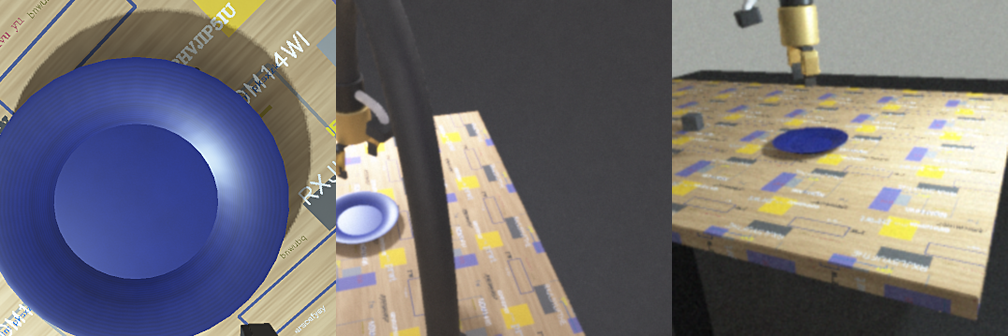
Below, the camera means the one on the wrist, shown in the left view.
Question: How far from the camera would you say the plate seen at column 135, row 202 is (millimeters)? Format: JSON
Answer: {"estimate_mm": 237}

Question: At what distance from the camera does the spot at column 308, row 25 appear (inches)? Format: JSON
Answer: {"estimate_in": 8.8}

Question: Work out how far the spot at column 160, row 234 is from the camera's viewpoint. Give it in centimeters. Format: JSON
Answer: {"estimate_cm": 24.3}

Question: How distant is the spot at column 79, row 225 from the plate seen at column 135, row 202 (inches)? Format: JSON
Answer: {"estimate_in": 1.2}

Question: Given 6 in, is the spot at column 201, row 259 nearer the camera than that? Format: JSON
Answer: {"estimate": false}

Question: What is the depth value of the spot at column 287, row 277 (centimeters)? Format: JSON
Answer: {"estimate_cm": 26.0}

